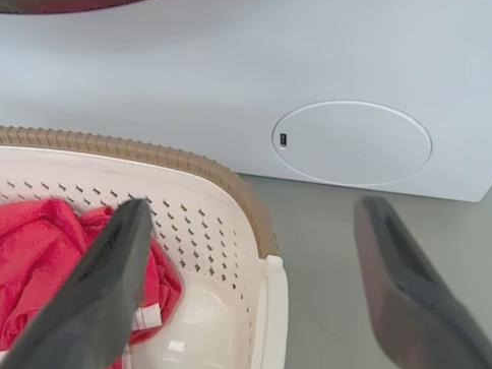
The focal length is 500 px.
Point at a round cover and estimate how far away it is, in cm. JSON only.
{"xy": [351, 142], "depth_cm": 33.6}
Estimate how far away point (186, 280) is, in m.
0.364
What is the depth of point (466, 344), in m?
0.069
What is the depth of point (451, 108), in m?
0.287
